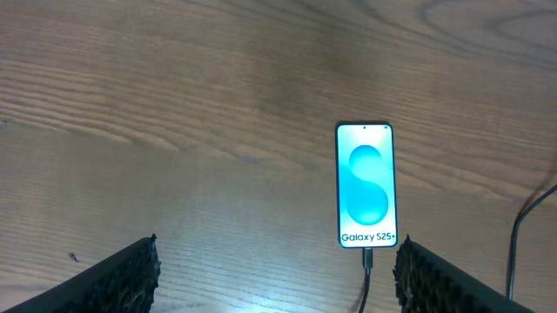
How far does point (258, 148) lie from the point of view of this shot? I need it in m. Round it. 0.36
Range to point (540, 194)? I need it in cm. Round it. 38
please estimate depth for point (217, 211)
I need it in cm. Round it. 35
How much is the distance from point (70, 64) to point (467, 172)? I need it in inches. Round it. 21
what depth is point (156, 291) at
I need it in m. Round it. 0.34
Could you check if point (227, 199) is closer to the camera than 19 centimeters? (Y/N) N.
